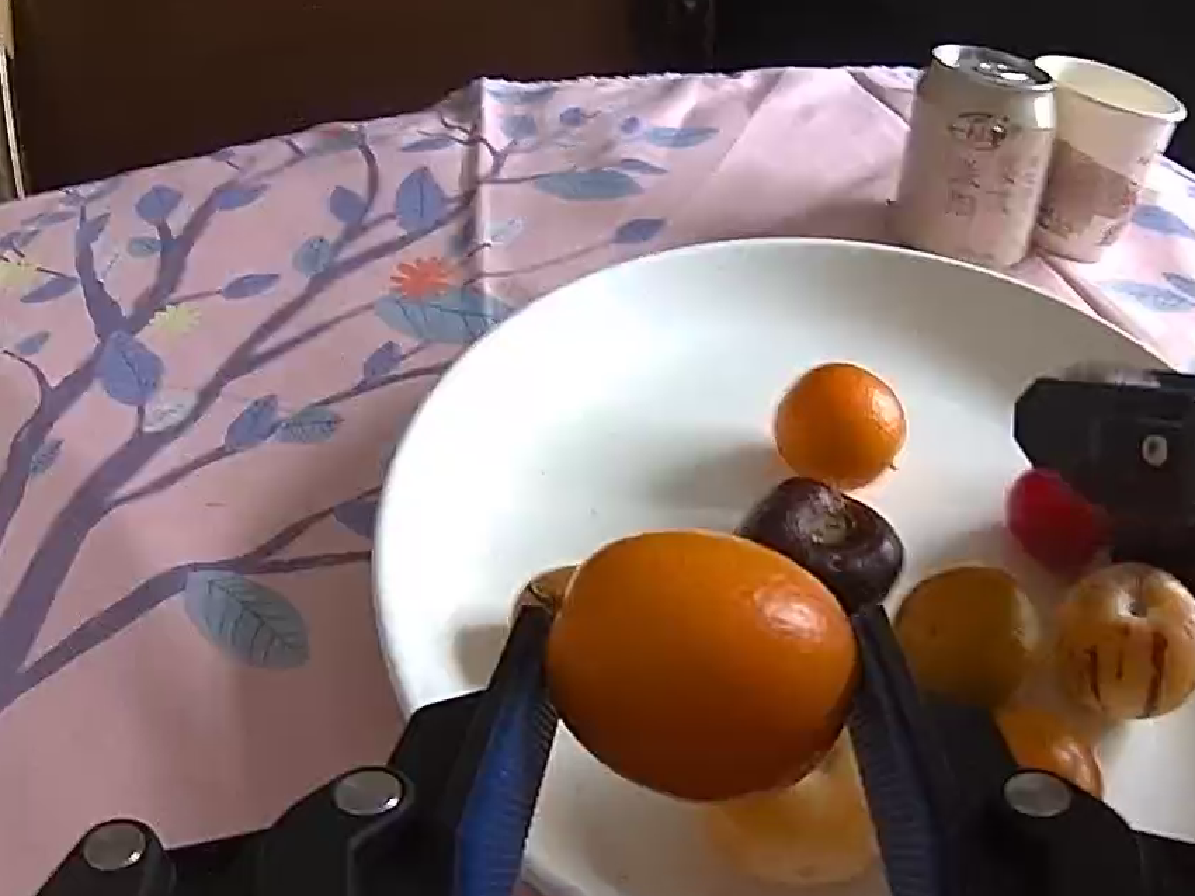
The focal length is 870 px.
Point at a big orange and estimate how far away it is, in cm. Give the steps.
Position in the image: (698, 656)
Opposite edges: (556, 616), (844, 712)
Size in the image = sqrt((844 - 556)^2 + (712 - 616)^2) = 304 px
Physical size ≈ 3.7 cm
Depth = focal length * physical size / size in the image = 870 * 3.7 / 304 = 10.6 cm
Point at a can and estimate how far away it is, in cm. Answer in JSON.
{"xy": [979, 142], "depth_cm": 32.7}
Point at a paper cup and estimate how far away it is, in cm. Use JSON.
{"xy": [1112, 117], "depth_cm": 32.6}
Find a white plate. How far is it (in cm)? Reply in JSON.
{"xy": [612, 409], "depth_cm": 25.9}
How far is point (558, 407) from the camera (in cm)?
25.0
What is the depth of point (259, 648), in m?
0.197
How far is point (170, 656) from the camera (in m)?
0.190
